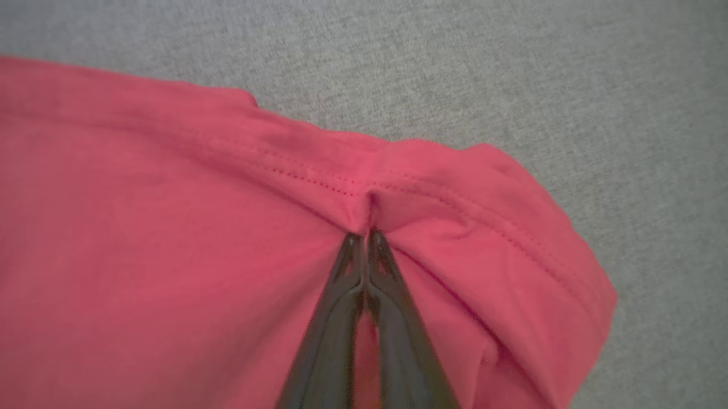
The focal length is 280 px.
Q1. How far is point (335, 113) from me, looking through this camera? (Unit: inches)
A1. I'd estimate 4.3 inches.

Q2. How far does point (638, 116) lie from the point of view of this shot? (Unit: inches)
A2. 4.5 inches, roughly.

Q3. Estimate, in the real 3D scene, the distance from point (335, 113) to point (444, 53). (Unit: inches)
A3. About 2.0 inches apart.

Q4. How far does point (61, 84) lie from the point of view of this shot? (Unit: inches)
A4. 3.9 inches, roughly.

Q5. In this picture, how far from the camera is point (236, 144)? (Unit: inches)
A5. That's 3.8 inches.

